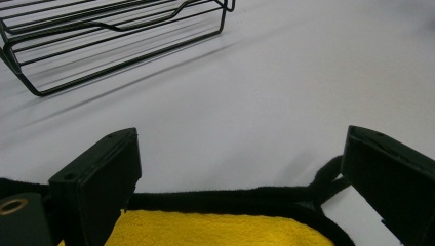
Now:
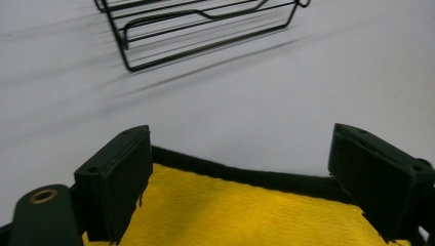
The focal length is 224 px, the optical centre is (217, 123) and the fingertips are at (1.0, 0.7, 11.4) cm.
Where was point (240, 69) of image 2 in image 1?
[170, 80]
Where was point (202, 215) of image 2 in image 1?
out of view
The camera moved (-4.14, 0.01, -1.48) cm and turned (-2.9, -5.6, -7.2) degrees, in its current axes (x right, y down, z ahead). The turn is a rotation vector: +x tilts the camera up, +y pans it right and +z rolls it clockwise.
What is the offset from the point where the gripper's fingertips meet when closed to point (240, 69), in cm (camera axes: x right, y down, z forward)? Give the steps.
In image 1: (170, 80)
Lens distortion: small
Corrected for the turn = (170, 80) rotated by (2.9, 5.6, 7.2) degrees = (198, 65)
Parallax in x = 198 − 240 = -42 px
Pixels from centre = 198 − 217 = -19 px
Depth = (focal length × move right − pixels from centre × move ahead) / parallax = (224 × (-4.14) − (-19) × (-1.48)) / (-42) = (-927.36 − 28.12) / (-42) = -955.48 / (-42) = 22.7 cm
Right of the camera = (x − centre x) × depth / focal length = (240 − 217) × 22.7 / 224 = 2.3 cm
Down from the camera = (y − centre y) × depth / focal length = (69 − 123) × 22.7 / 224 = -5.5 cm
From the fingertips = (right, down, depth) − fingertips = (2.3, -5.5, 22.7) − (1.0, 0.7, 11.4) = (1.3, -6.2, 11.3) cm
Would the fingertips close on that exact spot? no
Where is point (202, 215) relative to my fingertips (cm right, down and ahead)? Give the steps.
In image 1: out of view, so can't triangulate
Estimated depth ≈ 14.1 cm
Right of the camera = (x − centre x) × depth / focal length = (202 − 217) × 14.1 / 224 = -0.9 cm
Down from the camera = (y − centre y) × depth / focal length = (215 − 123) × 14.1 / 224 = 5.8 cm
From the fingertips = (right, down, depth) − fingertips = (-0.9, 5.8, 14.1) − (1.0, 0.7, 11.4) = (-1.9, 5.1, 2.7) cm
Would the fingertips close on that exact spot? no
